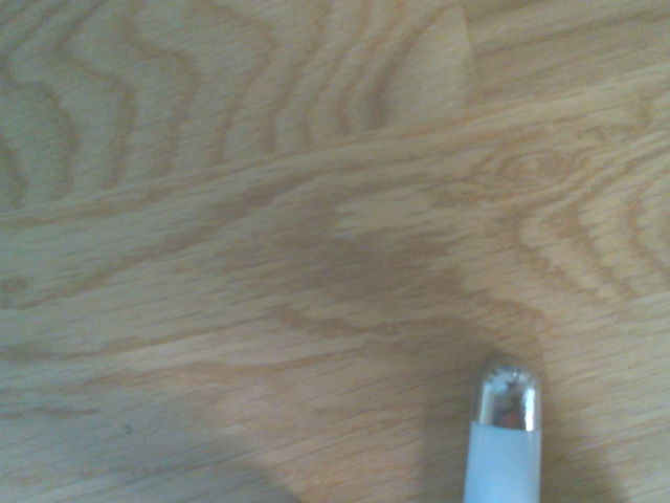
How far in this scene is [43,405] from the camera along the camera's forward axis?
0.485 ft

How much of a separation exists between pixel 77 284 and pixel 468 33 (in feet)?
0.35

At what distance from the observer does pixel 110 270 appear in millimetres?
148

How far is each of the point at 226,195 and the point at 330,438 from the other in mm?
61

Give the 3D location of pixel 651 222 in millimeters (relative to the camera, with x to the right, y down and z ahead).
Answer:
(71, -5, 144)

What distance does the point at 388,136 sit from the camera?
0.15 meters

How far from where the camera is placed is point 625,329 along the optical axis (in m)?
0.14

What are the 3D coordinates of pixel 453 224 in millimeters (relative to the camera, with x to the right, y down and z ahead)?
(27, -5, 146)

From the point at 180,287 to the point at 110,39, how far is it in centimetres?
5.9

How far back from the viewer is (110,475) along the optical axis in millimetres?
147

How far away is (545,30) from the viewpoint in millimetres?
145

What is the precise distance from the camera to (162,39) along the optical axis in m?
0.15

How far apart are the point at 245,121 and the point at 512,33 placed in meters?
0.06

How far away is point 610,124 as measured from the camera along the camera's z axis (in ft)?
0.47

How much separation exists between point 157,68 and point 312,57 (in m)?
0.04

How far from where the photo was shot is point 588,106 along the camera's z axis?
14.5cm

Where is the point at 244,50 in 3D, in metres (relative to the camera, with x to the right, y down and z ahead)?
(-0.021, -0.045, 0.147)
